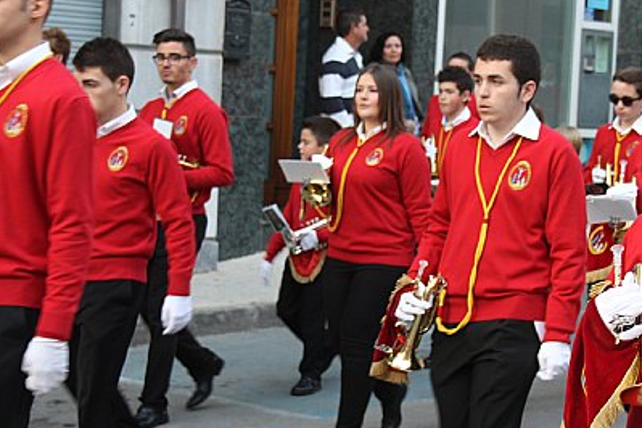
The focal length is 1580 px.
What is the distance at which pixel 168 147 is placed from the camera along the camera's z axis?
6483 millimetres

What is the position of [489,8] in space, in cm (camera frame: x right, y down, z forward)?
(171, -207, 1591)

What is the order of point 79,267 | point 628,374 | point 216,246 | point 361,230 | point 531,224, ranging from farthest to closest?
point 216,246, point 361,230, point 531,224, point 79,267, point 628,374

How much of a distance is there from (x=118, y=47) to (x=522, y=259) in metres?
2.04

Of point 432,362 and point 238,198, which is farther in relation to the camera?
point 238,198

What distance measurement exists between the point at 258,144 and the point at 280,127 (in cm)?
111

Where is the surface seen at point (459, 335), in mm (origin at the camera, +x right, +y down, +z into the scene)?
(484, 425, 5495)

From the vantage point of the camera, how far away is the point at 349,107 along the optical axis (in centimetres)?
1345

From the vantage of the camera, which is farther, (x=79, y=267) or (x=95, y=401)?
(x=95, y=401)

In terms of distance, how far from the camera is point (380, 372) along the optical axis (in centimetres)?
581

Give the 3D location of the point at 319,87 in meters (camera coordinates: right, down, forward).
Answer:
(-0.01, -1.11, 13.89)

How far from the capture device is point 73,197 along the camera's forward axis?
452 cm

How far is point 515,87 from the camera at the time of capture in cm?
564

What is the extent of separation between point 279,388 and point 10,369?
189 inches

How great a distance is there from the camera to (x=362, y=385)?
7.52 metres

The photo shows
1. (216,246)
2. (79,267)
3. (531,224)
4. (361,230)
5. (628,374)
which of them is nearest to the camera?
(628,374)

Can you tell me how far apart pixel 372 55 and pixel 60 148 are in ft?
31.0

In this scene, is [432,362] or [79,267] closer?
[79,267]

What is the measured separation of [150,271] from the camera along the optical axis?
7.75 meters

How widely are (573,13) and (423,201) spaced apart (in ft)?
31.8

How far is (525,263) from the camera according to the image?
17.9 ft

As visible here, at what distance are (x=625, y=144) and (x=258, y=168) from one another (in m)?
4.75

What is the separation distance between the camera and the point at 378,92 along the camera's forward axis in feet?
25.4
